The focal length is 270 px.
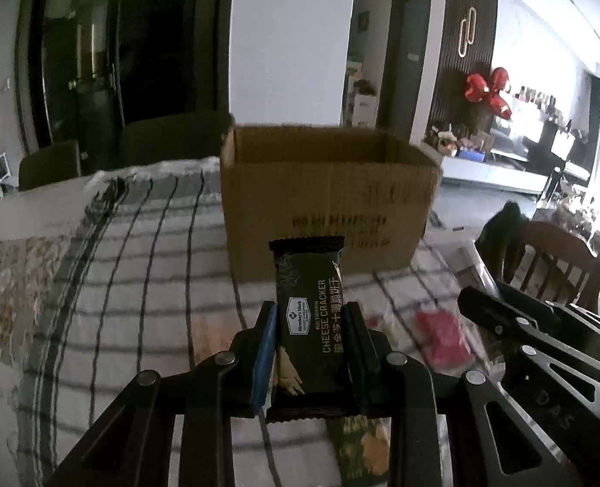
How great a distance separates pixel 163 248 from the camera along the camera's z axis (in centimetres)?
36.2

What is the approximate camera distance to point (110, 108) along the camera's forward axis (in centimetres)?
114.7

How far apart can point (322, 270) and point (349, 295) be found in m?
0.198

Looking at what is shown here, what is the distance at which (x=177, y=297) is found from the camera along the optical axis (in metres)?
0.293

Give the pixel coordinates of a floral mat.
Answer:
(7,277)

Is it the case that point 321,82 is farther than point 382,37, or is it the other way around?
point 382,37

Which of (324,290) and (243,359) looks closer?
(243,359)

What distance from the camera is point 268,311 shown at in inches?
4.28

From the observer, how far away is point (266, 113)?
127.3 cm

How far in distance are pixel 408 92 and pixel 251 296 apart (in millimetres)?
3069

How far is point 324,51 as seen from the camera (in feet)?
3.579

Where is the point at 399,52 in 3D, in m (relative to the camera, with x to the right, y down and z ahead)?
(1.202, -2.368, 2.492)

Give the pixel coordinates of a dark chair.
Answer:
(50,165)

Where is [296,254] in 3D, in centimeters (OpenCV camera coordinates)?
(-0.2, 0.5, 13.3)

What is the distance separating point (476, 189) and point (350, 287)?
2.764 meters

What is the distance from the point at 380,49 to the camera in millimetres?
2756

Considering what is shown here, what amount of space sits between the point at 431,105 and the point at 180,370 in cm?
266.5

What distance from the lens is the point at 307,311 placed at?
11.4cm

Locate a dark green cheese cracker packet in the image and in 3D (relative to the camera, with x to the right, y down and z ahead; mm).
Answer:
[309, 294], at (4, 23, 119)

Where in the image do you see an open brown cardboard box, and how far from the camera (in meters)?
(326, 199), 0.252 meters

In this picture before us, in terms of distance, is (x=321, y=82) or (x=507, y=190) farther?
(x=507, y=190)

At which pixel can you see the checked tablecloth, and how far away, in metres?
(141, 277), 0.313 metres
